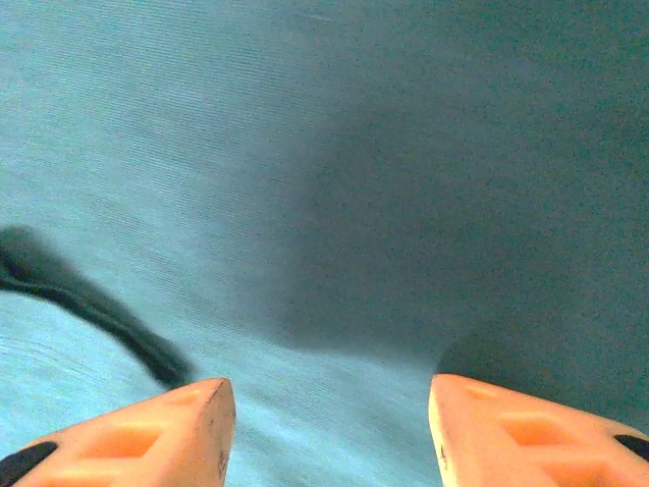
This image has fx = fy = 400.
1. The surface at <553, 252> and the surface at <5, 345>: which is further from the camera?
the surface at <5, 345>
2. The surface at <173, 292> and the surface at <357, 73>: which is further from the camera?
the surface at <173, 292>
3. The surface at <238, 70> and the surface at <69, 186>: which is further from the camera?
the surface at <69, 186>
